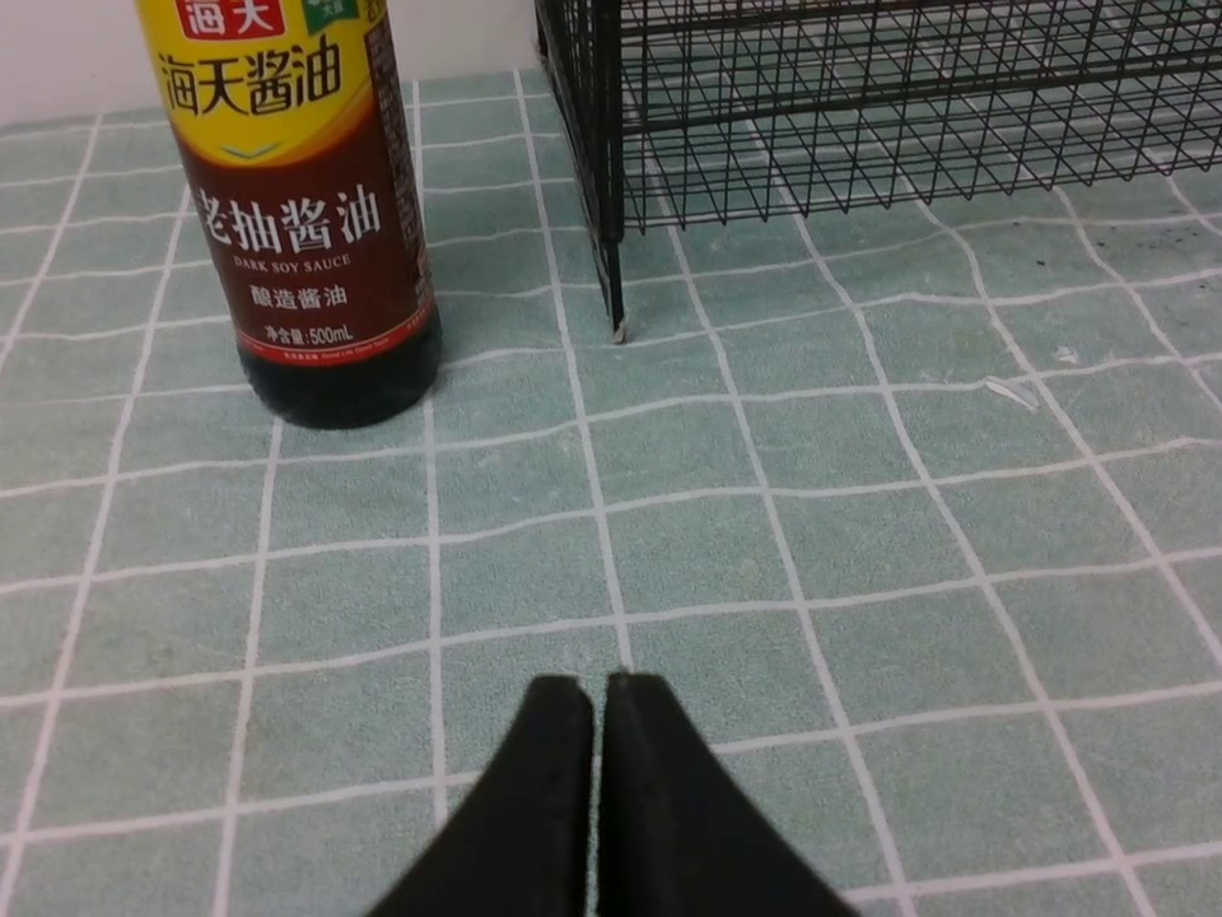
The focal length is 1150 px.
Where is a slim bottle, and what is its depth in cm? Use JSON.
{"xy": [275, 68], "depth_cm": 27.1}
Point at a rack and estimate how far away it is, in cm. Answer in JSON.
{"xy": [761, 110], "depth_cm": 49.4}
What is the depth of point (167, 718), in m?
0.270
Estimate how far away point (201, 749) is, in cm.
26.4
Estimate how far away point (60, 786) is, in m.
0.258
